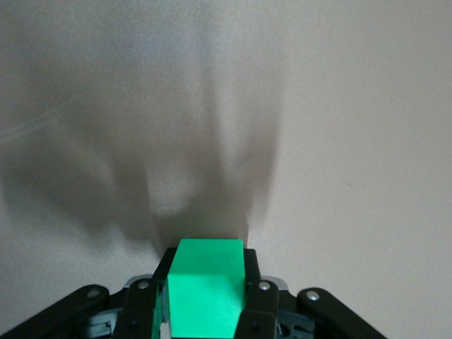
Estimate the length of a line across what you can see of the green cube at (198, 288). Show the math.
Real span ≈ 3.5 cm
Opposite edges: (167, 288), (245, 288)
Span in pixels = 245 − 167 = 78 px
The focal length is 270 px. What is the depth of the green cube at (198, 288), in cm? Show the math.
Distance from the camera = focal length × real span / span in pixels = 270 × 3.5 / 78 = 12.1 cm
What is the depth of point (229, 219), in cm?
16.3
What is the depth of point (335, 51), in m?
0.140
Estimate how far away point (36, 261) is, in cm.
15.1
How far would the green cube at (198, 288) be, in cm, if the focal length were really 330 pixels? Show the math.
Distance from the camera = focal length × real span / span in pixels = 330 × 3.5 / 78 = 14.8 cm
